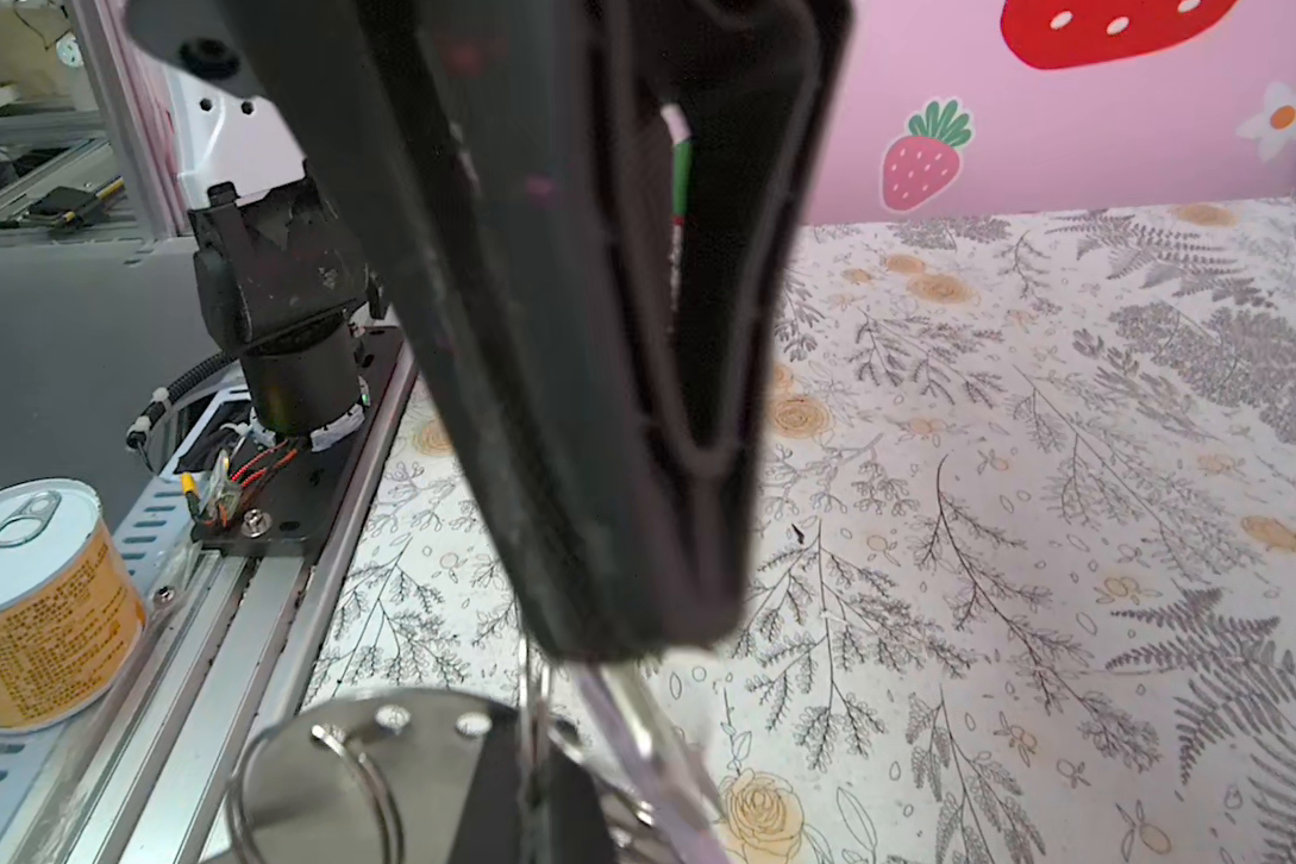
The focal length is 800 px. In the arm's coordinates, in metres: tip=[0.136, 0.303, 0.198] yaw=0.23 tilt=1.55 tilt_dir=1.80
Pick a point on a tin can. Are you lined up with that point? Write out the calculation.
Tin can: pixel (18, 599)
Going straight down, the gripper lands at: (524, 773)
Offset right in the picture ≈ -0.202 m
Offset up in the picture ≈ 0.165 m
Picture right, in the arm's axes = (cos(yaw), sin(yaw)) = (cos(0.23), sin(0.23)) = (0.974, 0.228)
Picture up, in the arm's axes = (-sin(yaw), cos(yaw)) = (-0.228, 0.974)
Move = offset right × picture right + offset up × picture up = -0.202 × (0.974, 0.228) + 0.165 × (-0.228, 0.974) = (-0.234, 0.115) m
New position = tip + move = (0.136, 0.303) + (-0.234, 0.115) = (-0.098, 0.418) m
Length of the move = √((-0.234)² + 0.115²) = 0.261 m
Lined up (within 0.02 m)? 0.261 ≥ 0.02, so no
